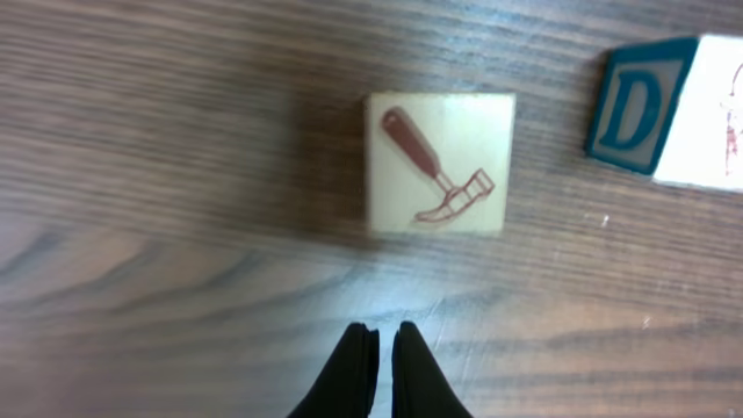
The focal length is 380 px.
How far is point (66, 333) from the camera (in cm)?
12.7
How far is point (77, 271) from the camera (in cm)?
12.0
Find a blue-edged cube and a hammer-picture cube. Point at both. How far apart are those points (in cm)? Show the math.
Blue-edged cube: pixel (666, 131), depth ≈ 7.9 cm
Hammer-picture cube: pixel (437, 134), depth ≈ 7.7 cm
Difference in the image plane ≈ 4.9 cm
Depth difference = 7.9 - 7.7 = 0.2 cm
Total distance = sqrt(difference in the image plane^2 + depth difference^2) = sqrt(4.9^2 + 0.2^2) = 4.9 cm
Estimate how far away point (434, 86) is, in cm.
10.3
